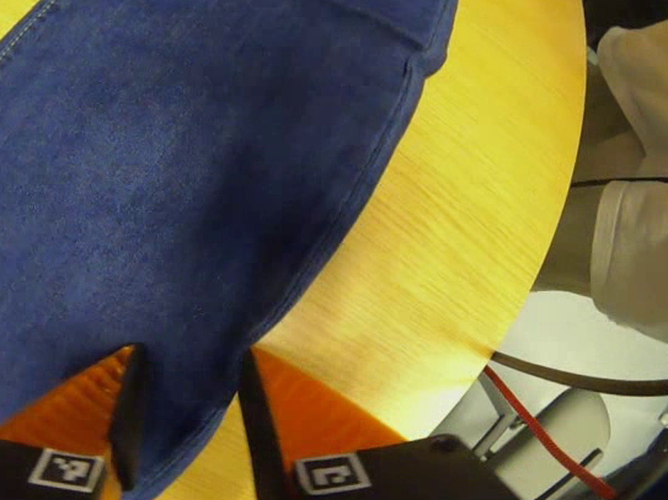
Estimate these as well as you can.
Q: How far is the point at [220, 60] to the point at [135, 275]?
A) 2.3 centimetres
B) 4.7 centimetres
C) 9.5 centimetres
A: C
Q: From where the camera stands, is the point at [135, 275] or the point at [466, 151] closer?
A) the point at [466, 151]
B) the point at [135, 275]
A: B
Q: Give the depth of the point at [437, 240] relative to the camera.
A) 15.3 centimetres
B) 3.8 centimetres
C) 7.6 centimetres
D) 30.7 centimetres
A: A
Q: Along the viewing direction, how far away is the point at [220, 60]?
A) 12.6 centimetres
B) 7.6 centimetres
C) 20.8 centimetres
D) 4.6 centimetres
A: A
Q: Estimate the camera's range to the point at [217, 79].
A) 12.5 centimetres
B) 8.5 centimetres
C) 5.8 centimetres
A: A
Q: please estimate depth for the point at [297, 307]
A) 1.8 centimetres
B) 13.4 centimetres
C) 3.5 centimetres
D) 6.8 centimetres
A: B
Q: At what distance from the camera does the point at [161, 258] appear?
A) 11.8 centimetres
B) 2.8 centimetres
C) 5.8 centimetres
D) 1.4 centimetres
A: A
